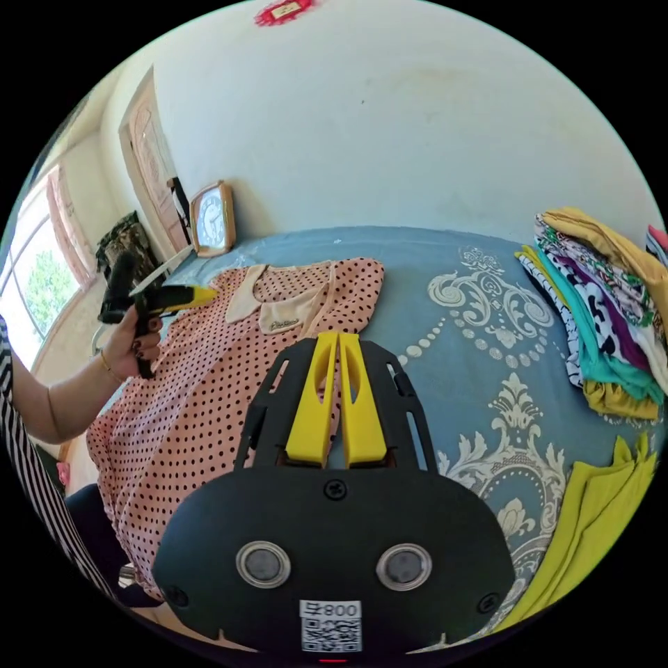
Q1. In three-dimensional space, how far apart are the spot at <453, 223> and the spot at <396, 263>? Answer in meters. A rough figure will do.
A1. 0.37 m

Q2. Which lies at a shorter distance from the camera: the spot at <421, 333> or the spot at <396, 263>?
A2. the spot at <421, 333>

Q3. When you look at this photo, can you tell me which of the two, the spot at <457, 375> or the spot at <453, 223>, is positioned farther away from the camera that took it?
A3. the spot at <453, 223>

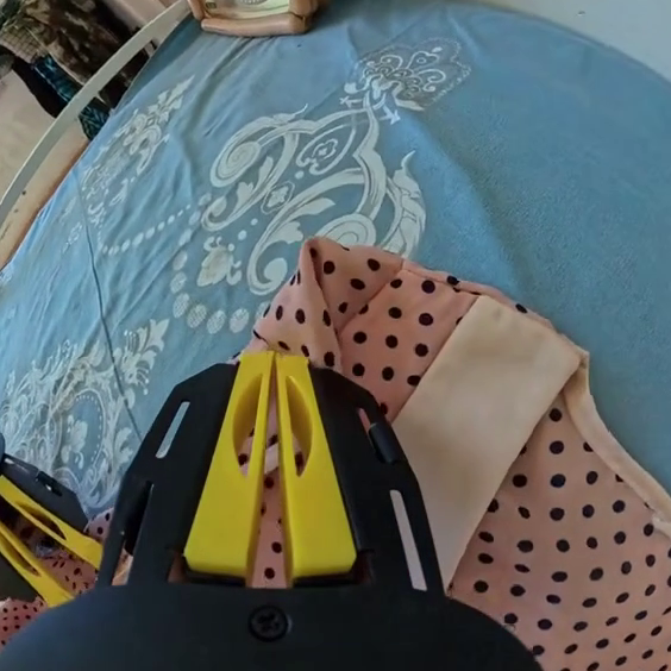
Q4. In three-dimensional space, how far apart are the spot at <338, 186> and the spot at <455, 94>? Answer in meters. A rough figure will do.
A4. 0.14 m

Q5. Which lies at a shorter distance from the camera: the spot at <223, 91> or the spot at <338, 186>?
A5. the spot at <338, 186>

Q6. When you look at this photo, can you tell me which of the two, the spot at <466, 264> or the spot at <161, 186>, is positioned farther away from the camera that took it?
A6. the spot at <161, 186>

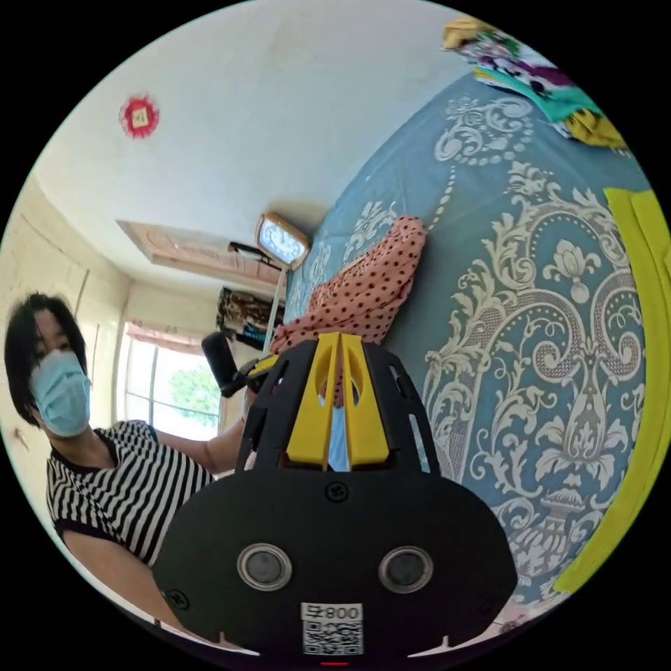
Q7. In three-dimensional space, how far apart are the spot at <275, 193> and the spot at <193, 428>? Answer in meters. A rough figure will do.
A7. 4.75 m

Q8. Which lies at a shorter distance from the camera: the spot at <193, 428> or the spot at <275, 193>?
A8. the spot at <275, 193>

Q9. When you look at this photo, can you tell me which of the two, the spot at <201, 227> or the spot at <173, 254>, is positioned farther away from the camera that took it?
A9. the spot at <173, 254>

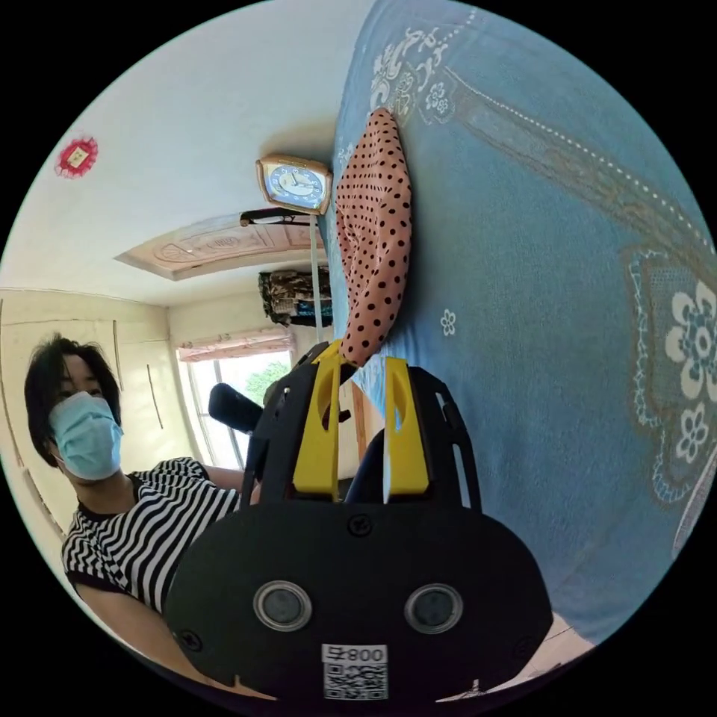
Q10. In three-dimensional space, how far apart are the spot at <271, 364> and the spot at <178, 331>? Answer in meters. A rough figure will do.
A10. 2.09 m

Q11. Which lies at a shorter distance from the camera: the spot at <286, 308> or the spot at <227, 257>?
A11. the spot at <227, 257>

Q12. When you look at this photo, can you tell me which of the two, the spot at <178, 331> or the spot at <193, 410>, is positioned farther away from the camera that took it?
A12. the spot at <193, 410>

